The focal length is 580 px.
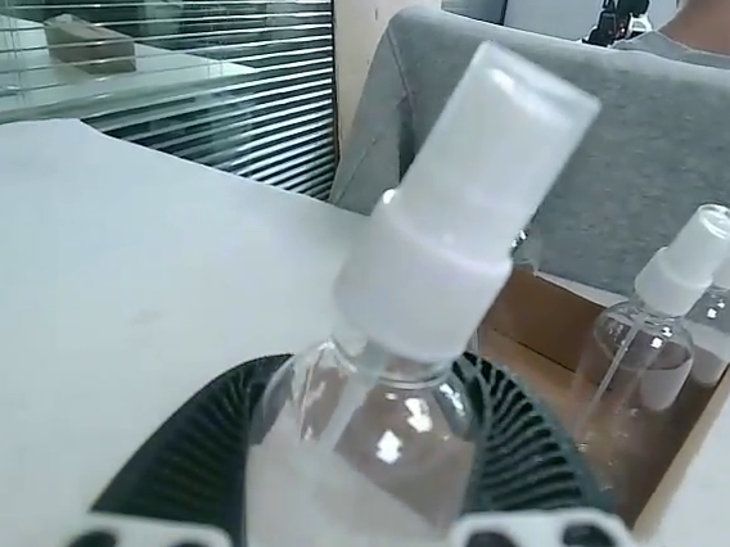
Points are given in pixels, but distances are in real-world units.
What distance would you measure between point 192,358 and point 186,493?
27.7cm

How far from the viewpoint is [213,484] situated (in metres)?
0.087

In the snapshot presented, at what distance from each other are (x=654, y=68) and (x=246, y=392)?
34.5 cm

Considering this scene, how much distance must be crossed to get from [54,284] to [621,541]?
412 mm

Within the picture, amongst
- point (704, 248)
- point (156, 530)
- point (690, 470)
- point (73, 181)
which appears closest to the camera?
point (156, 530)

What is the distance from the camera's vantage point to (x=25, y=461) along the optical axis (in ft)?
0.902

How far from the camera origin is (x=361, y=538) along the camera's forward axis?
0.102 meters

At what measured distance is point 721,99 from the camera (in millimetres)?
336

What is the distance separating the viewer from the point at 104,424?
11.75 inches

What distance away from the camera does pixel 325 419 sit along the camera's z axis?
10.1 centimetres

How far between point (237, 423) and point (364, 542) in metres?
0.031

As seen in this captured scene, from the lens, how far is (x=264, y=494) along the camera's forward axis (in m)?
0.100

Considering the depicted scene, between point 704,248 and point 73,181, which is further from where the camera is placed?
point 73,181

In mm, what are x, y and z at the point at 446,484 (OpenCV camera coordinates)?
(15, 38, 103)

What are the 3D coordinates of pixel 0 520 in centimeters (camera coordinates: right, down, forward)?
(-15.3, 10.4, 24.7)

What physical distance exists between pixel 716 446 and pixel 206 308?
32.2 centimetres

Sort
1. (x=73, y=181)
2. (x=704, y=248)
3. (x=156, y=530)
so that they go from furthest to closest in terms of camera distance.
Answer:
(x=73, y=181) > (x=704, y=248) > (x=156, y=530)

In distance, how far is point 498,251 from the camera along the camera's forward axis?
82mm

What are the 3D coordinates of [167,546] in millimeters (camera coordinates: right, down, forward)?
(-25, 34, 74)

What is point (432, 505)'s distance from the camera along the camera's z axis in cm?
10.3

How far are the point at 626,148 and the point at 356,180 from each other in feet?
0.797

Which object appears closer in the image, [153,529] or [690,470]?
[153,529]
